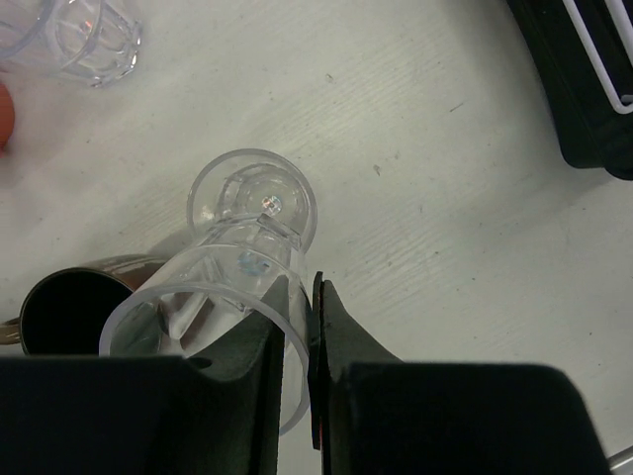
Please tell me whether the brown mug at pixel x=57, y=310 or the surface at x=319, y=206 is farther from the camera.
surface at x=319, y=206
